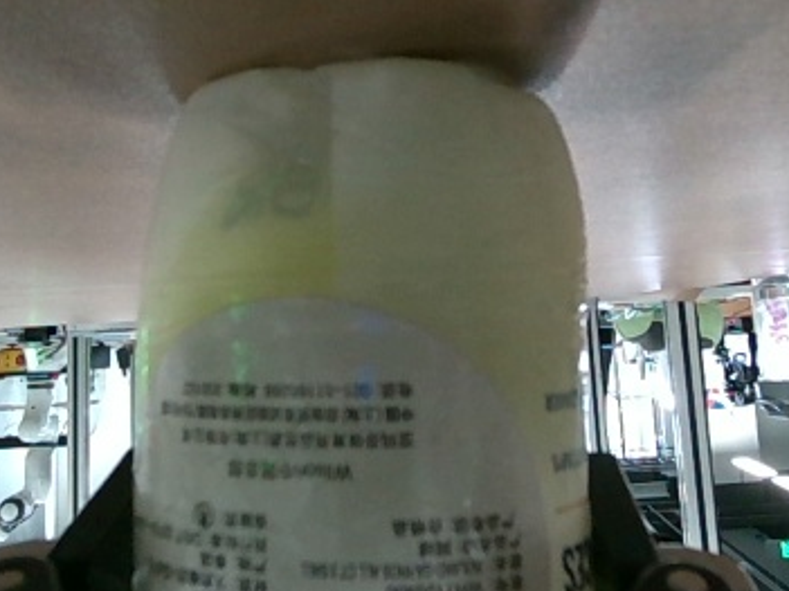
For the arm to point straight at the bottle at (360,477), its up/down shift in the gripper's own frame is 33 mm up.
The bottle at (360,477) has a depth from the camera of 103 mm.
